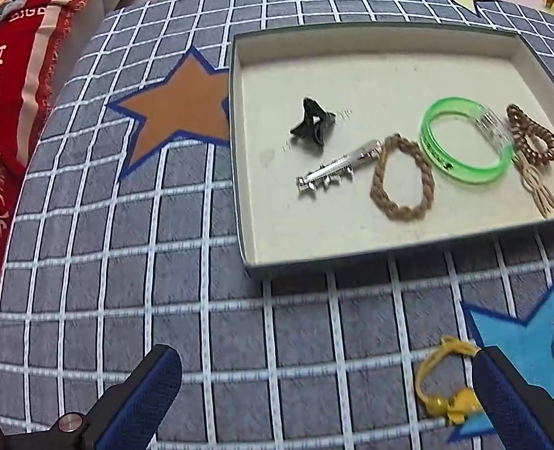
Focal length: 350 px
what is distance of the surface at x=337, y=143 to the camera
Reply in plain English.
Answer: From where the picture was taken, the surface at x=337, y=143 is about 24.6 cm away.
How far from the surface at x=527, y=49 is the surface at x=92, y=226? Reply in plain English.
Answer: The vector from the surface at x=92, y=226 to the surface at x=527, y=49 has a length of 42.6 cm.
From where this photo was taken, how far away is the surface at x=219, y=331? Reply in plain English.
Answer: In camera coordinates, the surface at x=219, y=331 has a depth of 20.1 cm.
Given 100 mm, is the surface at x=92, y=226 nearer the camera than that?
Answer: no
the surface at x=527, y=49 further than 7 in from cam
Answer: yes
